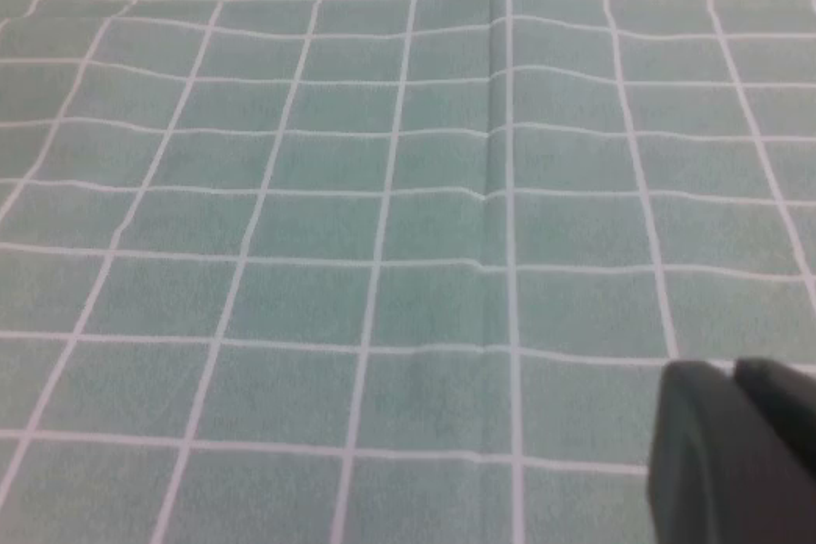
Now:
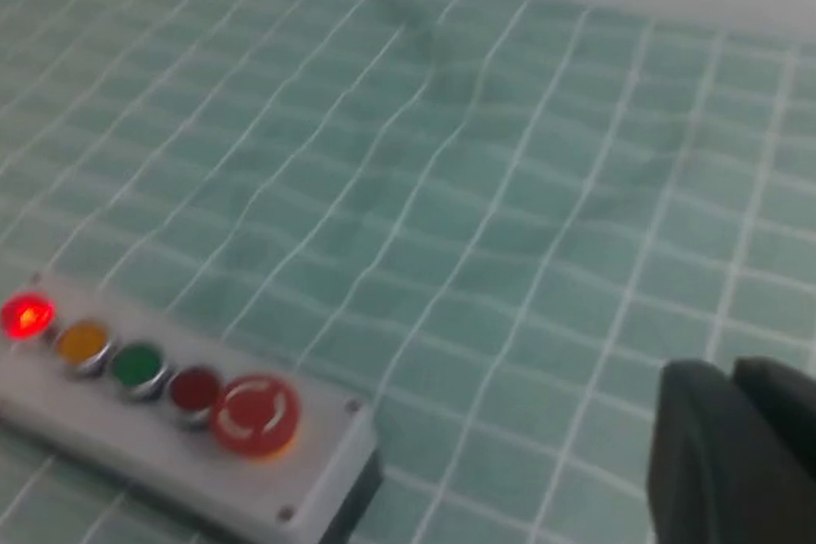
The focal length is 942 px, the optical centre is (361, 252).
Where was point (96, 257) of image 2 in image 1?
out of view
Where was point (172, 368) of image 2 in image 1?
out of view
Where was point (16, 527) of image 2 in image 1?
out of view
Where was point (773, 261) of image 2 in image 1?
out of view
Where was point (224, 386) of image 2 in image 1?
out of view
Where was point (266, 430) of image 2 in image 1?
out of view
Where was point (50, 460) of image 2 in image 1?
out of view
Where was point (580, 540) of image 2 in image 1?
[113, 110]
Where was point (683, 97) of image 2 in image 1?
out of view
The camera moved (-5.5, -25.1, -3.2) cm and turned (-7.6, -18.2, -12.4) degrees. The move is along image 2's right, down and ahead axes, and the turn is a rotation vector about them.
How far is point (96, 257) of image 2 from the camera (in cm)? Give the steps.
In image 1: out of view, so can't triangulate
Estimated depth ≈ 59.2 cm
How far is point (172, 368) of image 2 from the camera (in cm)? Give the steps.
In image 1: out of view, so can't triangulate
Estimated depth ≈ 43.7 cm
